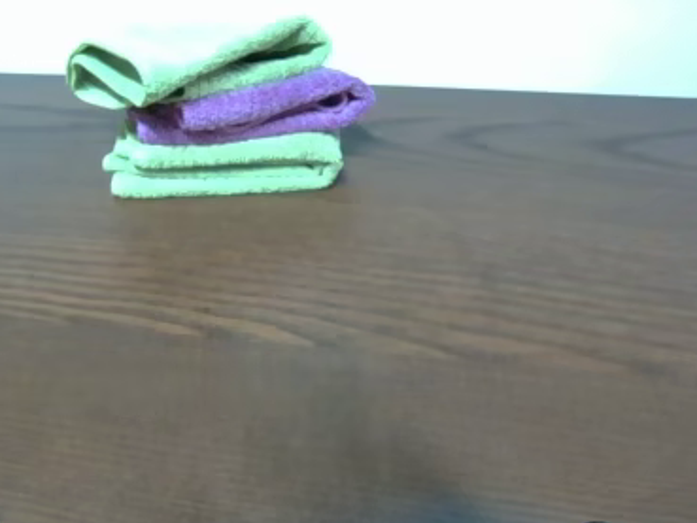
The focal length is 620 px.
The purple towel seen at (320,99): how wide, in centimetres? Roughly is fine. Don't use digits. Three centimetres.
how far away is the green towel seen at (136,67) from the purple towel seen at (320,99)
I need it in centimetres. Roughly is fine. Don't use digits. Twelve centimetres.
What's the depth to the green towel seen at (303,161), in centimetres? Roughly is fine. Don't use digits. Forty-three centimetres.
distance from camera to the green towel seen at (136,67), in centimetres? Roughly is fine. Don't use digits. Thirty-five centimetres.
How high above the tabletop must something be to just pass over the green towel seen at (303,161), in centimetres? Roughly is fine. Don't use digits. Three centimetres.
